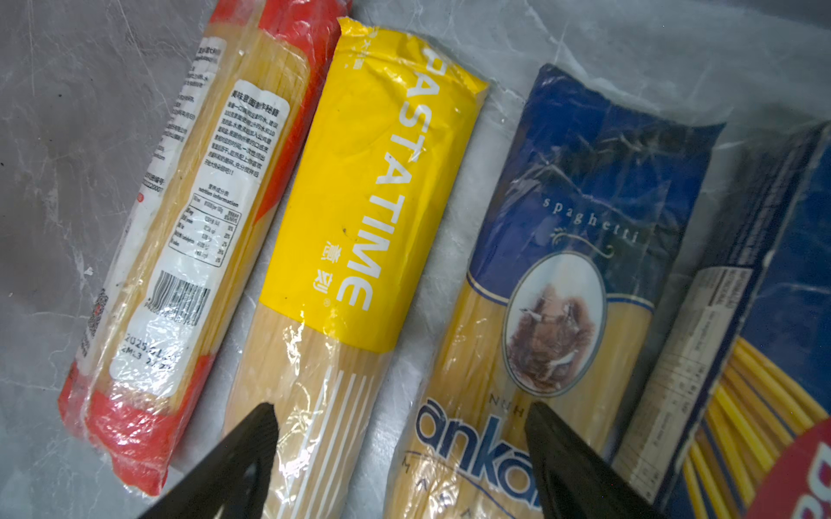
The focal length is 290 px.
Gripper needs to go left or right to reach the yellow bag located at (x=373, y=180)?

left

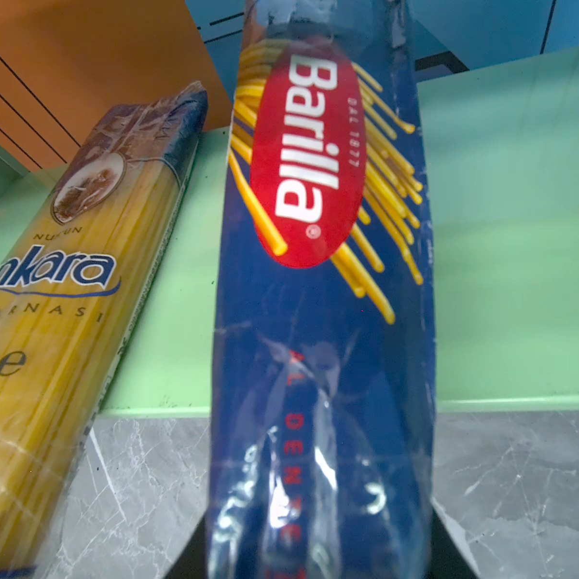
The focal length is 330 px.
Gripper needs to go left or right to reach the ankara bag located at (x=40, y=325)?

left

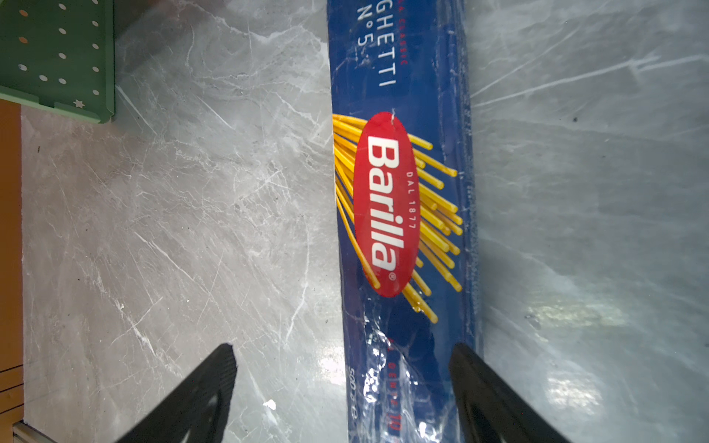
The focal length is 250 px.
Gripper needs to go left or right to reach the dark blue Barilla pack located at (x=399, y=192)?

right

